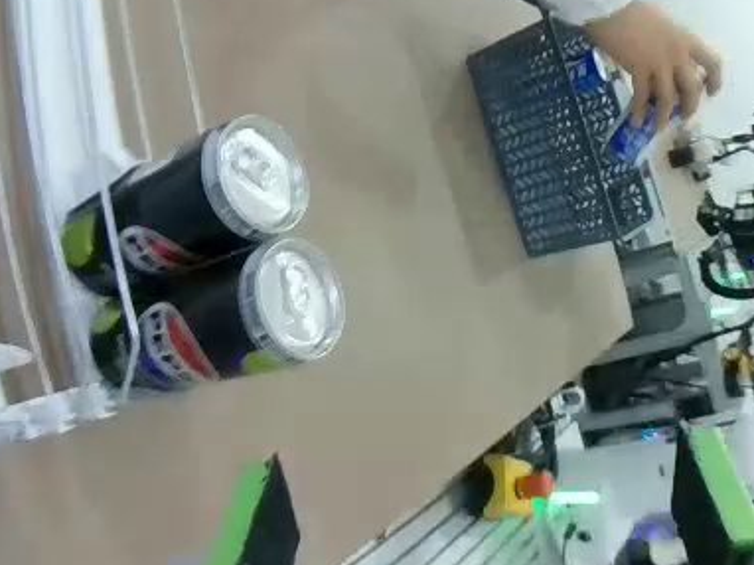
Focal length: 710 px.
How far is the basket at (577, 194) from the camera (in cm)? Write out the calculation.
Actual size: about 27.9 cm
Edges: (524, 29), (593, 242)
Apparent size = sqrt((593 - 524)^2 + (242 - 29)^2) = 224 px
Distance = focal length * actual size / apparent size = 710 * 27.9 / 224 = 88.4 cm
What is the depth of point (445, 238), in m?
0.741
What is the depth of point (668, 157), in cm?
270.7
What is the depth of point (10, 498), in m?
0.293
